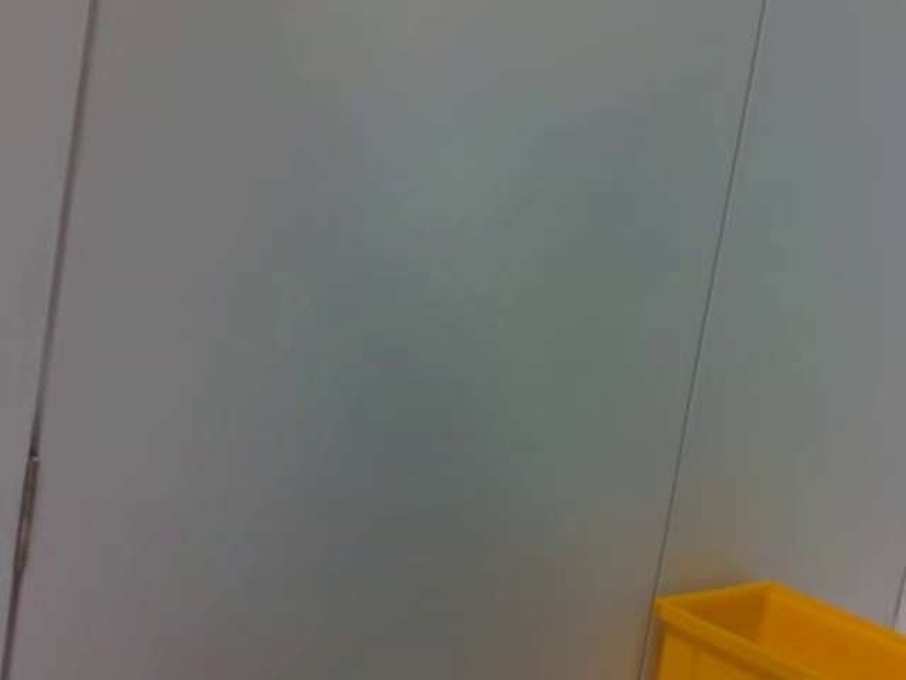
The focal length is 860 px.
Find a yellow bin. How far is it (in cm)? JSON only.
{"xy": [702, 641], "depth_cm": 54.2}
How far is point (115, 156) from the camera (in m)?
0.34
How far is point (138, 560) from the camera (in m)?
0.36
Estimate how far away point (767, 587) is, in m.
0.64
